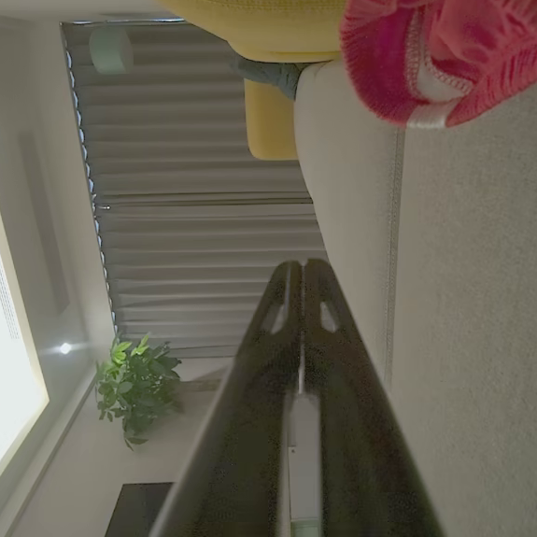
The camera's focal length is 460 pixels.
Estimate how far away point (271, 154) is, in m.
3.002
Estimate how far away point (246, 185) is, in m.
3.986
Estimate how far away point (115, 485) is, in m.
3.111
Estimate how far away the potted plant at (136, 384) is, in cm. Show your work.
Real span ≈ 71.3 cm
Edges: (101, 416), (169, 355)
Span in the image = sqrt((169 - 101)^2 + (416 - 355)^2) = 91 px
Depth = focal length * real span / span in the image = 460 * 71.3 / 91 = 360.4 cm
